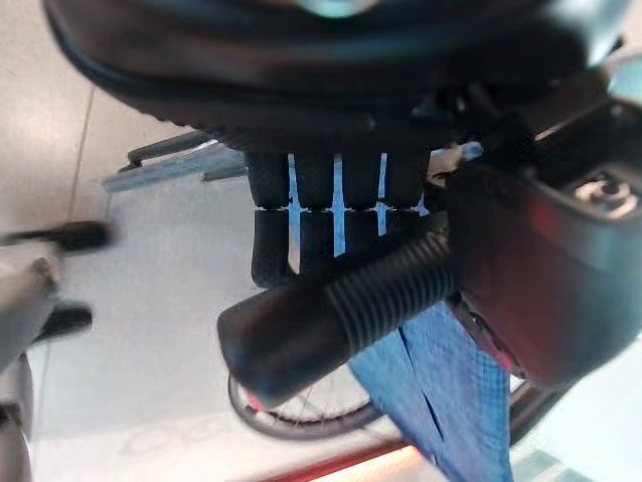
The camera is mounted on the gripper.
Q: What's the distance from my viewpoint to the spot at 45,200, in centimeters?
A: 59.7
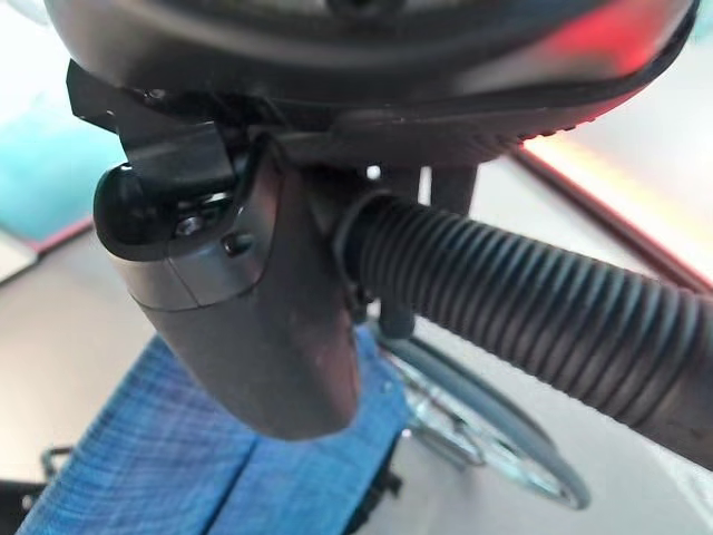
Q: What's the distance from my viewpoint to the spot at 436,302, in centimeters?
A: 6.6
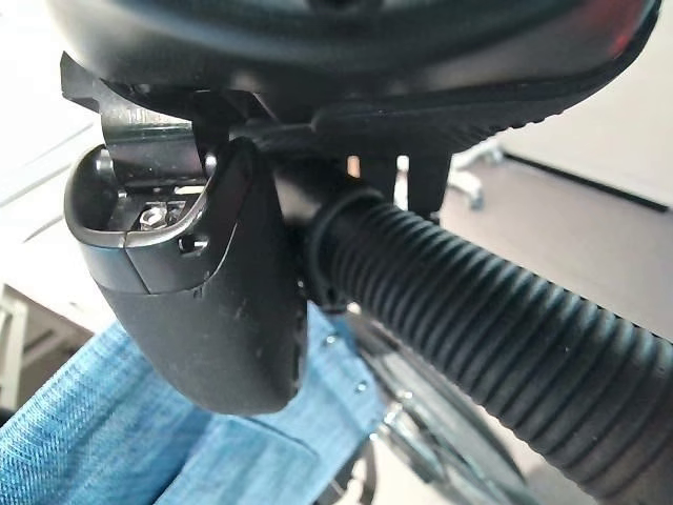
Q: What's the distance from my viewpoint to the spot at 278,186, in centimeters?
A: 8.0
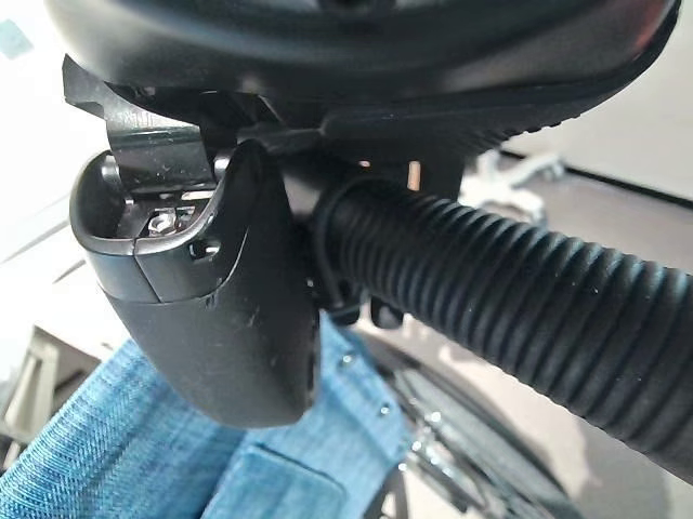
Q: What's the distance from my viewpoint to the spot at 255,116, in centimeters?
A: 6.3
